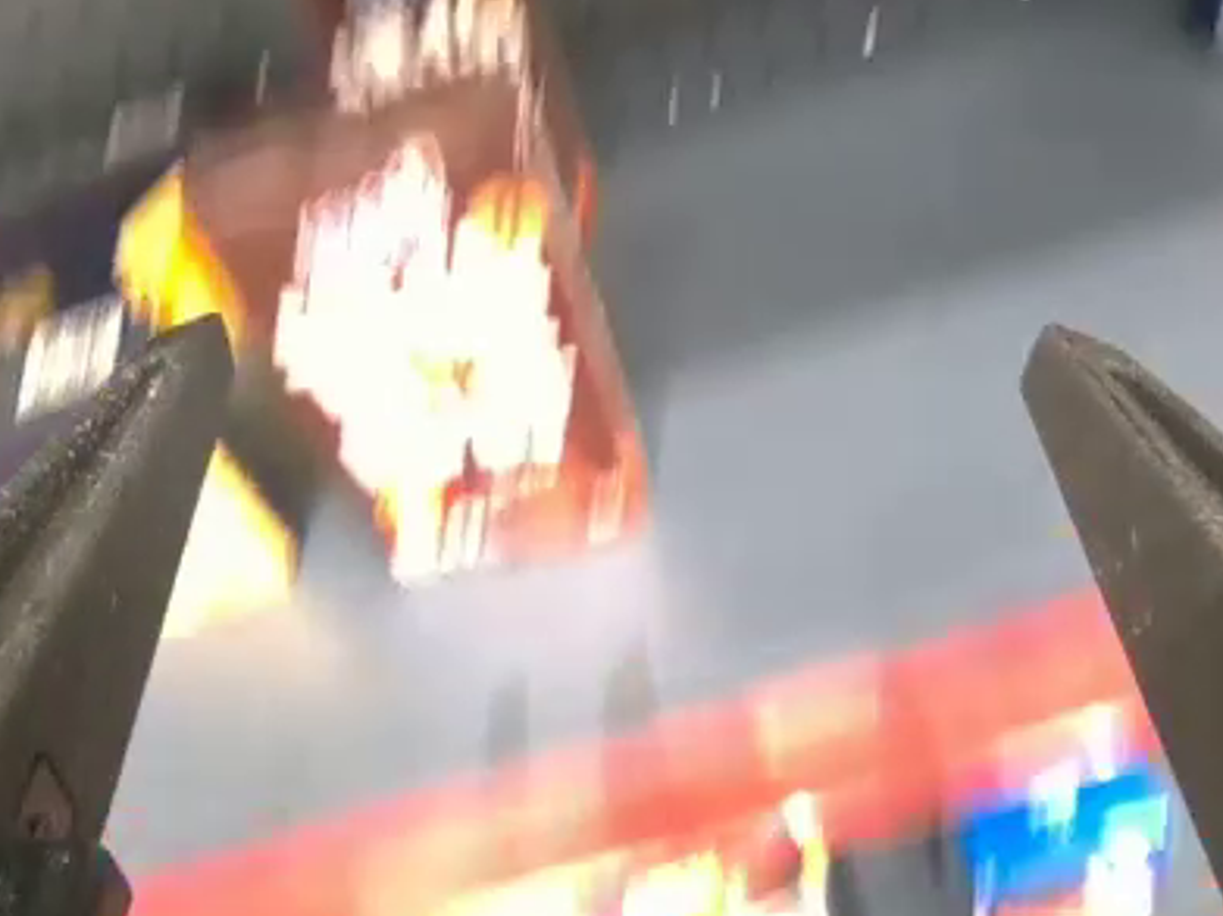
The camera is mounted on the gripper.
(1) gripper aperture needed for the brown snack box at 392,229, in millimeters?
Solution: 86 millimeters
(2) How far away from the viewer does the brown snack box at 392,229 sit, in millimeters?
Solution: 245 millimeters
